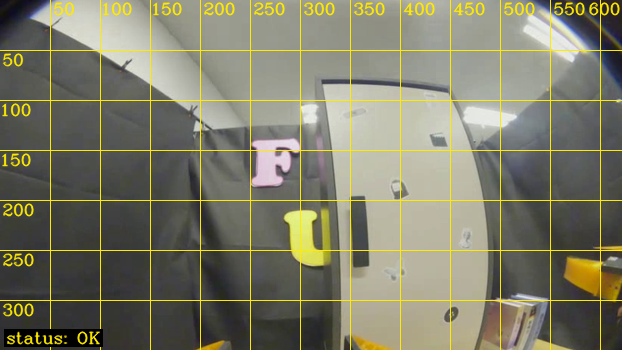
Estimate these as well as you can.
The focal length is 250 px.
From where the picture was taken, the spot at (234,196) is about 1.06 m away.
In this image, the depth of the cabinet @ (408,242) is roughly 0.40 m.
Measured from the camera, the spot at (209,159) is 1.14 m away.
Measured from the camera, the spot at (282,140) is 1.31 m away.
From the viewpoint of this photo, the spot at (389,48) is 1.92 m away.
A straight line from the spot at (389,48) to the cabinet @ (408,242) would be 2.21 m long.
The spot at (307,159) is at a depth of 1.26 m.
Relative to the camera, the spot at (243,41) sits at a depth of 1.74 m.
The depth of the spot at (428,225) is 0.42 m.
